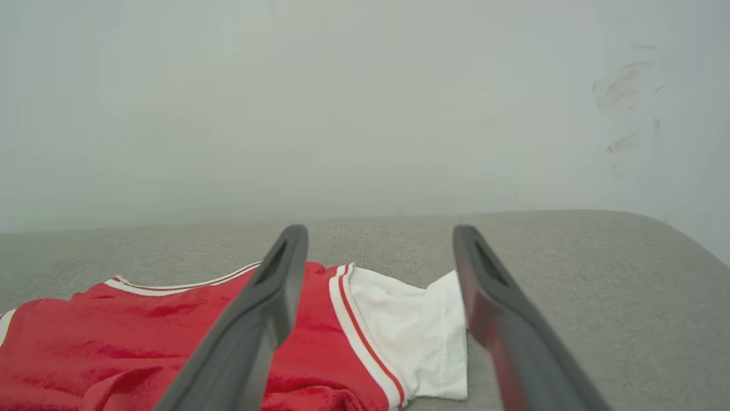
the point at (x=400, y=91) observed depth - 54.6 centimeters
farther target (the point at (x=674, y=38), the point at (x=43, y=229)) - the point at (x=43, y=229)
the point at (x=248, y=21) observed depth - 51.6 centimeters
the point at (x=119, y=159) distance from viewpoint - 63.1 centimeters
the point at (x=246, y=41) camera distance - 52.8 centimeters
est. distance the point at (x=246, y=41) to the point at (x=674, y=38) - 60.1 centimeters
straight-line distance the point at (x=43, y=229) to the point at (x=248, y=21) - 59.6 centimeters
